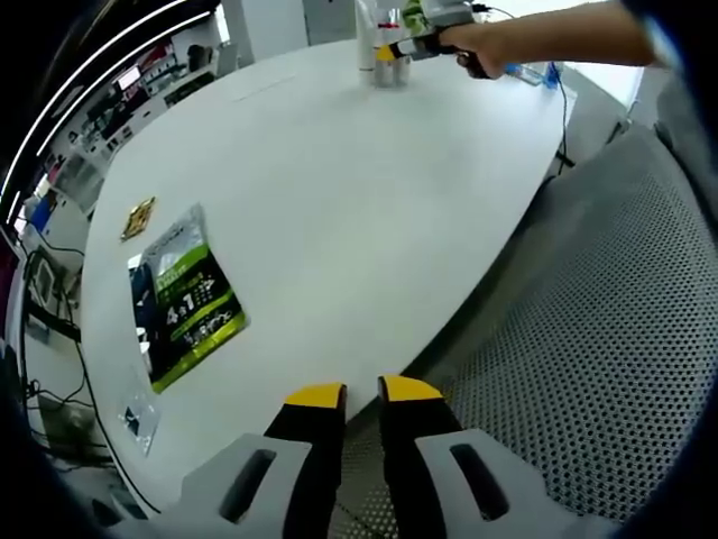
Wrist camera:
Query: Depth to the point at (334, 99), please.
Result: 31.3 cm, roughly.
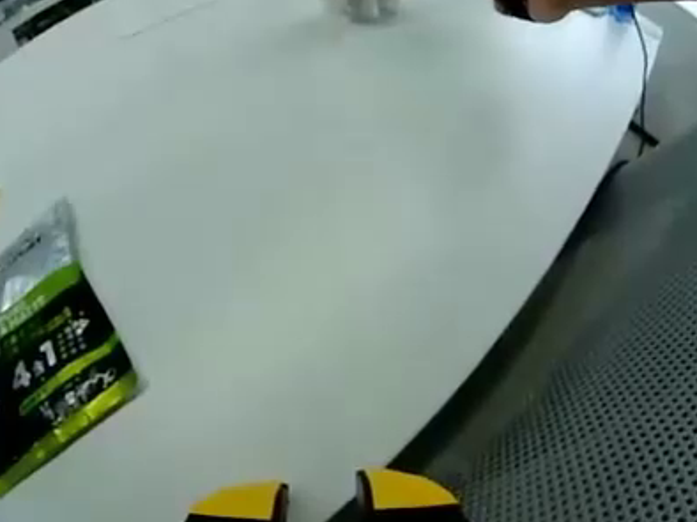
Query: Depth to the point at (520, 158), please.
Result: 22.8 cm, roughly.
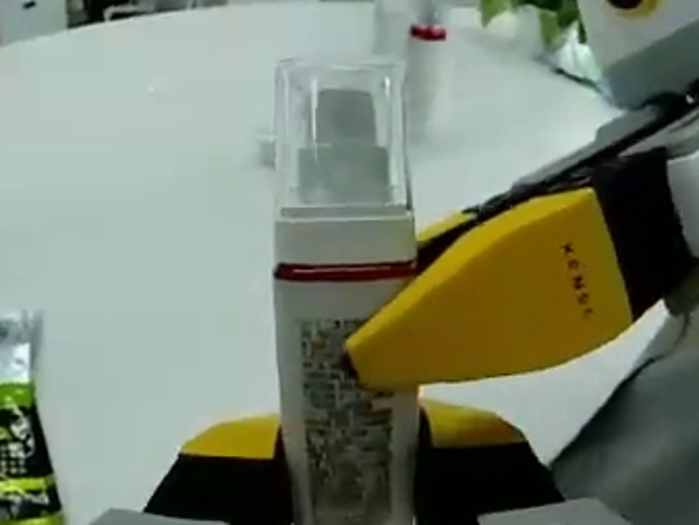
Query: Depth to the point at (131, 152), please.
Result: 40.0 cm, roughly.
